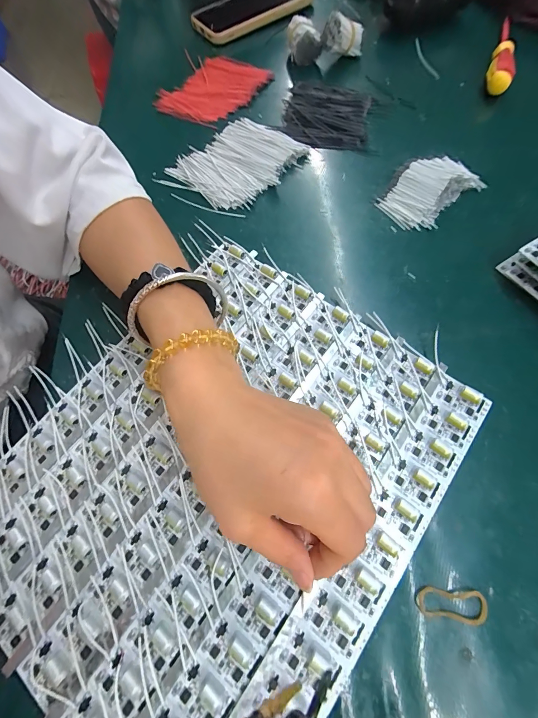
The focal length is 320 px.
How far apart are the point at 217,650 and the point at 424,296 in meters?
0.275

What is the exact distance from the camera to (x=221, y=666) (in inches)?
6.65

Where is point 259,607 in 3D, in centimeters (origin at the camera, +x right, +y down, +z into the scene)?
(-0.5, 13.4, 17.3)

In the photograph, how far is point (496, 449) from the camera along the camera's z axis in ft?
0.695

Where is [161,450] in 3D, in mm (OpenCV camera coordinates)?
(-71, 60, 210)

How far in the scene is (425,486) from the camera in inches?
7.87

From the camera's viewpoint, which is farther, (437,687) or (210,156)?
(210,156)

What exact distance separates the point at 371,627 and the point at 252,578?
6.9 centimetres

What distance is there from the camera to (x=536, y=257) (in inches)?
9.29

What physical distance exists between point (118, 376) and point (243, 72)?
1.354ft

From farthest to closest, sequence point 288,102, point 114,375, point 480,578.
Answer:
1. point 288,102
2. point 114,375
3. point 480,578

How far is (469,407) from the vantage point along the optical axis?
21.9 cm

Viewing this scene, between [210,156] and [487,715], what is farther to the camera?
[210,156]

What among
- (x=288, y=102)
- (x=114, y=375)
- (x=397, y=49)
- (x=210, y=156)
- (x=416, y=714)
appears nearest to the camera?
(x=416, y=714)

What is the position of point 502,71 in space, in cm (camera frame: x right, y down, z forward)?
(24.8, -30.6, 34.0)

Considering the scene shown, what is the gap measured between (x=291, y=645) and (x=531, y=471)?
181 mm

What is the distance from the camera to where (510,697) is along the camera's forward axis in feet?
0.536

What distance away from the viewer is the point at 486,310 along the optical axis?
252 mm

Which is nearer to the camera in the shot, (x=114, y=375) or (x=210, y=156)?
(x=114, y=375)

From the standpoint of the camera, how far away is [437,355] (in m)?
0.230

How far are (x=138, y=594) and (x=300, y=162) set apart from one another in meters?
0.385

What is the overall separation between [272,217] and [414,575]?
0.296 m

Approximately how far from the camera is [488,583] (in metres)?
0.181
